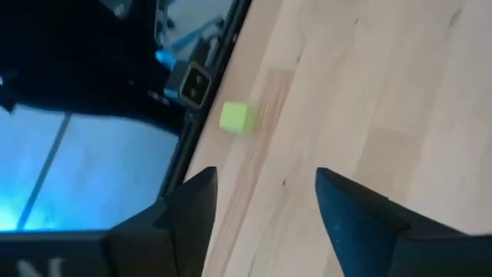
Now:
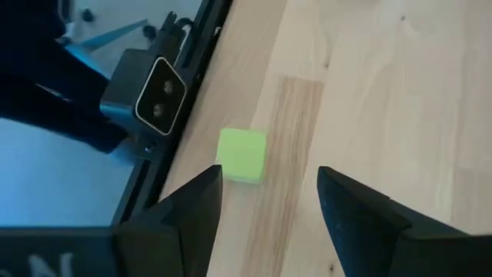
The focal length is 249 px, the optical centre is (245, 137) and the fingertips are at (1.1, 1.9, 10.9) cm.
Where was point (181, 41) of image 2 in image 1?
[209, 50]
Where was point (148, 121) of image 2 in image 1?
[189, 98]
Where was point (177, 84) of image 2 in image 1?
[204, 77]
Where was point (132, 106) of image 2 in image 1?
[179, 90]
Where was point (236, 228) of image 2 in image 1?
[234, 161]
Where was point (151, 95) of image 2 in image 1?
[189, 83]
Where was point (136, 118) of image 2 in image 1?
[181, 97]
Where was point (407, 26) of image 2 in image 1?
[358, 27]
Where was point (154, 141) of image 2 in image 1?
[193, 110]
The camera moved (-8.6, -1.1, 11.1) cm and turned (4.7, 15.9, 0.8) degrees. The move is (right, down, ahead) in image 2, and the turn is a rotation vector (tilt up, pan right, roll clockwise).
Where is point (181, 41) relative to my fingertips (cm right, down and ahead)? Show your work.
Match in image 1: (209, 50)
Lens distortion: small
Without the rotation = (209, 50) rotated by (-4.7, -15.9, -0.8) degrees = (134, 67)
Shift in x = 134 - 181 = -47 px
Pixels from centre = 134 - 245 = -111 px
Depth = (focal length * move right - pixels from centre * move ahead) / shift = (249 * (-8.6) - (-111) * 11.1) / (-47) = (-2141.4 - (-1232.1)) / (-47) = -909.3 / (-47) = 19.3 cm
Right of the camera = (x - centre x) * depth / focal length = (181 - 245) * 19.3 / 249 = -5.0 cm
Down from the camera = (y - centre y) * depth / focal length = (41 - 137) * 19.3 / 249 = -7.4 cm
From the fingertips = (right, down, depth) - fingertips = (-5.0, -7.4, 19.3) - (1.1, 1.9, 10.9) = (-6.1, -9.3, 8.4) cm
Between the fingers? no
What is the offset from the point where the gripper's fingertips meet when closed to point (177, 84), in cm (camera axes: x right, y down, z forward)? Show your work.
Match in image 1: (204, 77)
Lens distortion: small
Without the rotation = (204, 77) rotated by (-4.7, -15.9, -0.8) degrees = (128, 95)
Shift in x = 128 - 177 = -49 px
Pixels from centre = 128 - 245 = -117 px
Depth = (focal length * move right - pixels from centre * move ahead) / shift = (249 * (-8.6) - (-117) * 11.1) / (-49) = (-2141.4 - (-1298.7)) / (-49) = -842.7 / (-49) = 17.2 cm
Right of the camera = (x - centre x) * depth / focal length = (177 - 245) * 17.2 / 249 = -4.7 cm
Down from the camera = (y - centre y) * depth / focal length = (84 - 137) * 17.2 / 249 = -3.7 cm
From the fingertips = (right, down, depth) - fingertips = (-4.7, -3.7, 17.2) - (1.1, 1.9, 10.9) = (-5.8, -5.6, 6.3) cm
Between the fingers? no
